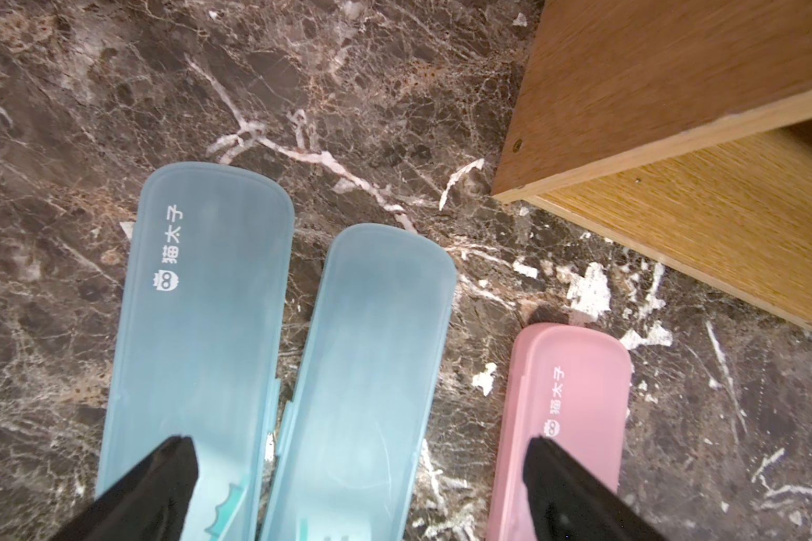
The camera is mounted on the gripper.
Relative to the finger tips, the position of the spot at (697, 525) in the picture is lower.
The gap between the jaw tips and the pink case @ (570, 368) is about 6.7 inches.
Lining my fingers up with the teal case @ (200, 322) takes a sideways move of 3.0 inches left.
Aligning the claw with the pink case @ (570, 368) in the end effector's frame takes 5.0 inches right and 2.4 inches down.
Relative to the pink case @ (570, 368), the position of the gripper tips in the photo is lower.
